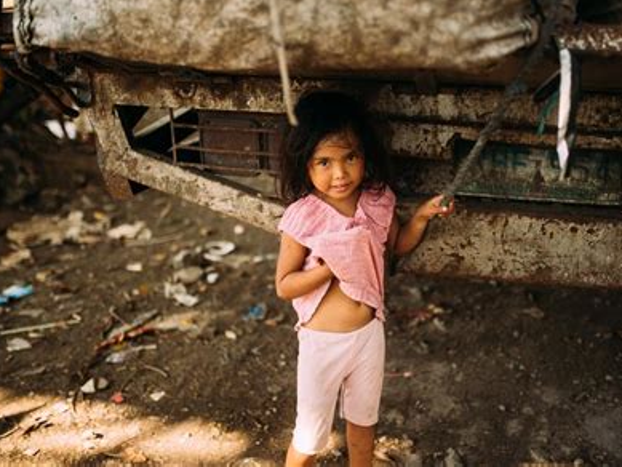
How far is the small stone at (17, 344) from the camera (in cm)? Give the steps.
Edge pixels: (5, 347), (31, 343)
Real size ≈ 11.9 cm
Size in the image = sqrt((31 - 5)^2 + (347 - 343)^2) = 26 px
Focal length ≈ 650 px
Depth = focal length * real size / size in the image = 650 * 11.9 / 26 = 297.5 cm
